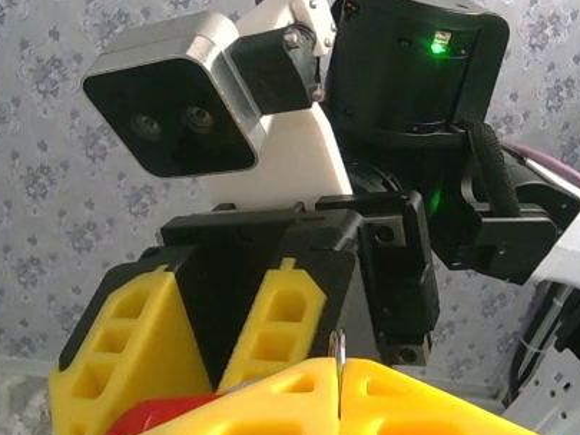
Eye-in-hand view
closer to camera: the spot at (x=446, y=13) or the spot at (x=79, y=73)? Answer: the spot at (x=446, y=13)
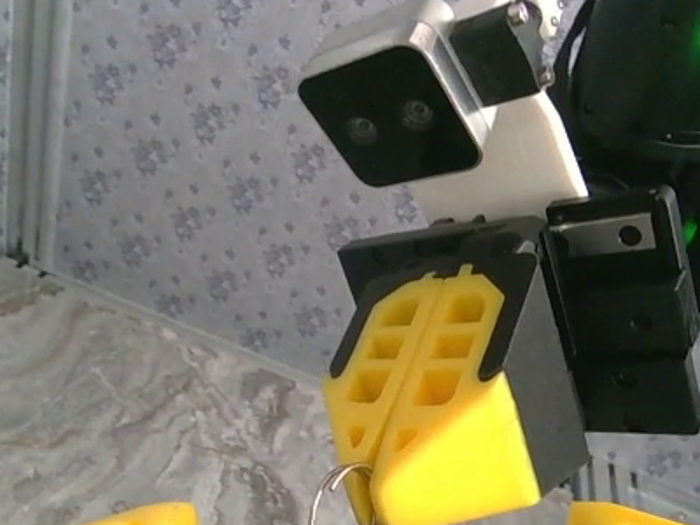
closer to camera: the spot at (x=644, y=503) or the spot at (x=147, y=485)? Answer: the spot at (x=147, y=485)
